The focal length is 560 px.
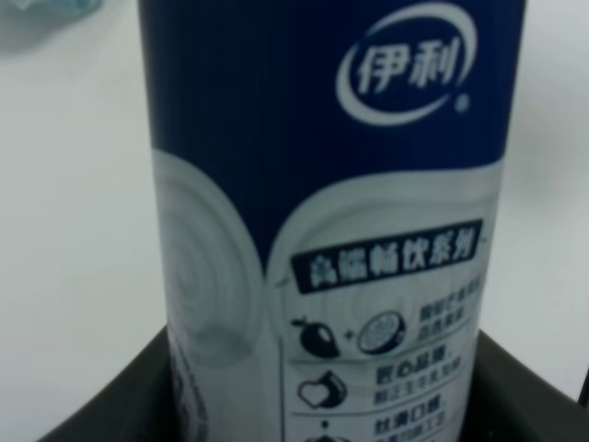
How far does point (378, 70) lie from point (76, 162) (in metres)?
0.35

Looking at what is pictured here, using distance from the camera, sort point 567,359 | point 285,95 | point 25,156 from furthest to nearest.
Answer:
point 25,156, point 567,359, point 285,95

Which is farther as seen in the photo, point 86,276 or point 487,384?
point 86,276

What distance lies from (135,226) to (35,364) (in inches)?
4.01

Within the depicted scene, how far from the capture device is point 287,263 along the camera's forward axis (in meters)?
0.07

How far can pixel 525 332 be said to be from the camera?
0.34 m

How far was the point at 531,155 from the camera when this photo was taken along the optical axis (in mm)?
365

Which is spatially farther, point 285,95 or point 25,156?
point 25,156

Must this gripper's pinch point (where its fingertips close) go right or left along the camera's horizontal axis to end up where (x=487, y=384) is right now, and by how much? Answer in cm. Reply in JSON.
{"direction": "right", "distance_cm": 2.4}

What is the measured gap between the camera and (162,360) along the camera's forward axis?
0.09 m

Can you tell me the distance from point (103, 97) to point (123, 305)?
0.482ft

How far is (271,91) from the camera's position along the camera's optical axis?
0.06 m

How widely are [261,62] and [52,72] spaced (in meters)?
0.39

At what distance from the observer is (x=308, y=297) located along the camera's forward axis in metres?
0.07

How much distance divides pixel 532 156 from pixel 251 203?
0.34m

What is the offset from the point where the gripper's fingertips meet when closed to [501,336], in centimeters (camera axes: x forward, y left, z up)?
(21.5, -11.7, -4.0)

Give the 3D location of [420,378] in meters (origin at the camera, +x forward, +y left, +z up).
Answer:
(0.077, -0.017, -0.021)

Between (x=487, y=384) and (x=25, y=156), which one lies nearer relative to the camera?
(x=487, y=384)

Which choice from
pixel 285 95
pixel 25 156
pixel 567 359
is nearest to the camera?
pixel 285 95

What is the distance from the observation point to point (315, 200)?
0.218 feet

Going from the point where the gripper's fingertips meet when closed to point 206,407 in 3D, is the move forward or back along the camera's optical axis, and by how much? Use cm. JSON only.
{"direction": "back", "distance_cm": 4.0}

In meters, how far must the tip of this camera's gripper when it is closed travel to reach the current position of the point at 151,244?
0.26

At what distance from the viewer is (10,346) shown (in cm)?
34.7

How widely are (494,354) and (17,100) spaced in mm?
394

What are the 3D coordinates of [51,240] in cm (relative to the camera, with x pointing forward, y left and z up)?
(36.5, 15.9, -1.2)

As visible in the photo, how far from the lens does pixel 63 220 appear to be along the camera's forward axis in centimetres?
36.8

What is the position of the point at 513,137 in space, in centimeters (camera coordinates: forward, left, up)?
(36.8, -14.0, 5.5)
